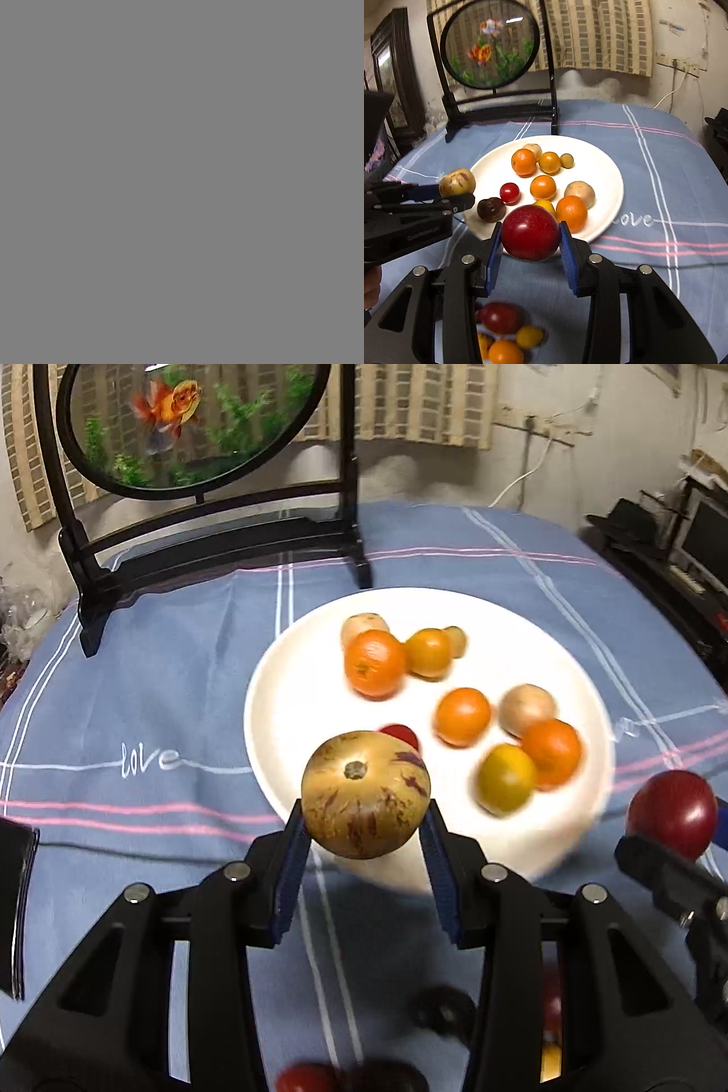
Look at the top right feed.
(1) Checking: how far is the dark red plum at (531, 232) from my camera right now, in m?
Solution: 0.094m or so.
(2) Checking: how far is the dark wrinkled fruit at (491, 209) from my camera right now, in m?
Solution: 0.228m or so.
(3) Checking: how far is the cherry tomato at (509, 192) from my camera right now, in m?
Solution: 0.250m or so.
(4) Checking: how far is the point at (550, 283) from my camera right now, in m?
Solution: 0.175m or so.
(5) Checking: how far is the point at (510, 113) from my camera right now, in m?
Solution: 0.474m or so.
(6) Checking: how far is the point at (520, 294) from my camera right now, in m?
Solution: 0.168m or so.
